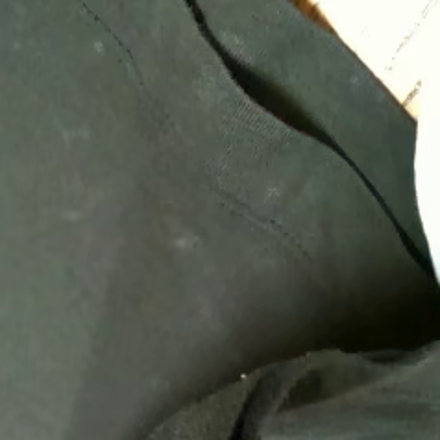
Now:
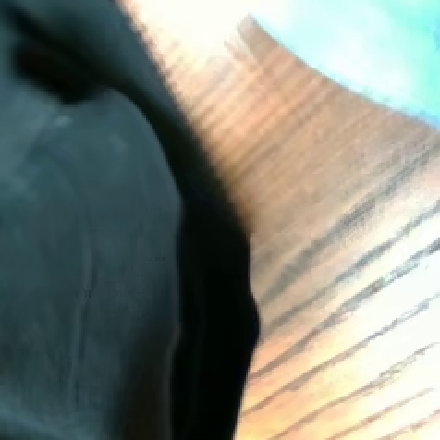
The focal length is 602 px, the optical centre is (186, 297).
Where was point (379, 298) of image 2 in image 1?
out of view
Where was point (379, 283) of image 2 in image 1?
out of view
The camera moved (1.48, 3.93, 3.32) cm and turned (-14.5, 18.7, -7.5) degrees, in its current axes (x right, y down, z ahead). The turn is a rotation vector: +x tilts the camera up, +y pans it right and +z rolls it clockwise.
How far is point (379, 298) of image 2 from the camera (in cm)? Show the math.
In image 1: out of view, so can't triangulate
Estimated depth ≈ 13.9 cm
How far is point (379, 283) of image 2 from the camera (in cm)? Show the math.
In image 1: out of view, so can't triangulate
Estimated depth ≈ 13.6 cm
